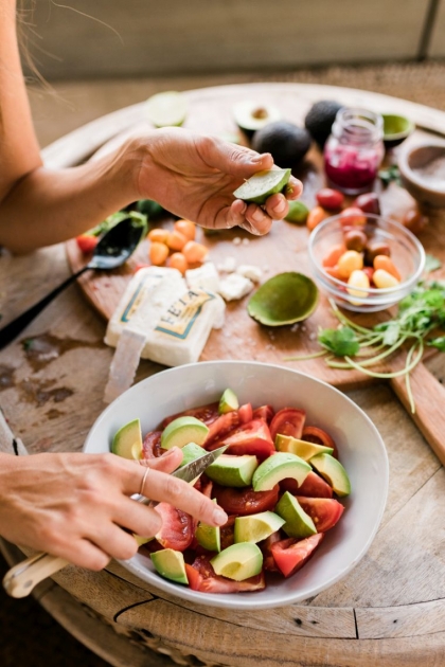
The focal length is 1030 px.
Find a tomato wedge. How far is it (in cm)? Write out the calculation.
Location: (217, 582)
Edge pixels: (187, 573), (265, 587)
Apparent size = √((265 - 187)² + (587 - 573)²) = 79 px
Actual size ≈ 6.6 cm
Distance from the camera = focal length × actual size / apparent size = 1030 × 6.6 / 79 = 86.1 cm
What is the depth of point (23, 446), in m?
0.981
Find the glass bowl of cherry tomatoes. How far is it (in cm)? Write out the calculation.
Location: (365, 260)
Edge pixels: (308, 245), (421, 275)
Apparent size = √((421 - 308)² + (275 - 245)²) = 117 px
Actual size ≈ 13.0 cm
Distance from the camera = focal length × actual size / apparent size = 1030 × 13.0 / 117 = 114.4 cm
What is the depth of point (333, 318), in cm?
111.4
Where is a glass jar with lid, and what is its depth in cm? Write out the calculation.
Location: (354, 150)
Edge pixels: (348, 194), (361, 109)
Apparent size = √((361 - 348)² + (194 - 109)²) = 86 px
Actual size ≈ 10.4 cm
Distance from the camera = focal length × actual size / apparent size = 1030 × 10.4 / 86 = 124.6 cm
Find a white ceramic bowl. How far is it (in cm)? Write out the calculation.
Location: (277, 395)
Edge pixels: (147, 378), (372, 539)
Apparent size = √((372 - 147)² + (539 - 378)²) = 277 px
Actual size ≈ 25.4 cm
Distance from the camera = focal length × actual size / apparent size = 1030 × 25.4 / 277 = 94.4 cm
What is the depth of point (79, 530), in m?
0.824
